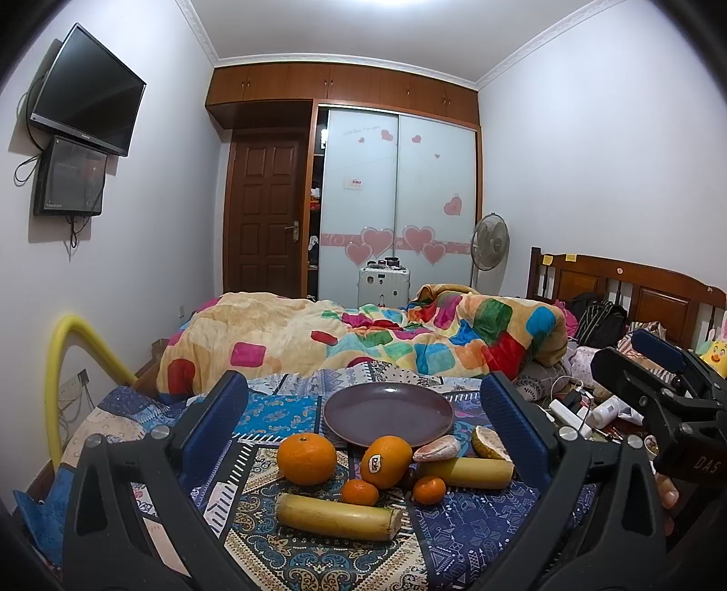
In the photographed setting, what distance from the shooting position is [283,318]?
3.113 ft

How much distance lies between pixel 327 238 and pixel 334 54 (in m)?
1.751

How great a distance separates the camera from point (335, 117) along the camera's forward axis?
2.035m

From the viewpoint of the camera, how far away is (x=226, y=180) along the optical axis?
247.9 cm

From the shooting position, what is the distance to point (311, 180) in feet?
6.826

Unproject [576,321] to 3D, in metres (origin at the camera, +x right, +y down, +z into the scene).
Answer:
(1.033, 0.135, 1.072)

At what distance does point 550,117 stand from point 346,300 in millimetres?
2117

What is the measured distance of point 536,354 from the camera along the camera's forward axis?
2.553ft

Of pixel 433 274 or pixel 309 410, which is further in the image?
pixel 433 274

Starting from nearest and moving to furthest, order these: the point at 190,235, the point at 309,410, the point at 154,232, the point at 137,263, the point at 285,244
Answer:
the point at 309,410
the point at 137,263
the point at 154,232
the point at 190,235
the point at 285,244

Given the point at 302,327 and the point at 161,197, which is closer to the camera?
the point at 302,327

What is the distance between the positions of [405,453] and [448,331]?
2.672 ft

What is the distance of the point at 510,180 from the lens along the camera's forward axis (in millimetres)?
1859

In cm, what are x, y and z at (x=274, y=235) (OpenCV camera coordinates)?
(-89.6, -58.0, 265.4)

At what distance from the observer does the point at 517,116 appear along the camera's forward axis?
1610 millimetres

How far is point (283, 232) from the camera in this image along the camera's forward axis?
2.663 metres

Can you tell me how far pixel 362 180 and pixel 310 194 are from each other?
447 mm

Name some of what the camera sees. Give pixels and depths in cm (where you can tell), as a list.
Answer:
- sticker (375,463): 23.9 cm
- plate (388,413): 40.6 cm
- patterned cloth (459,536)
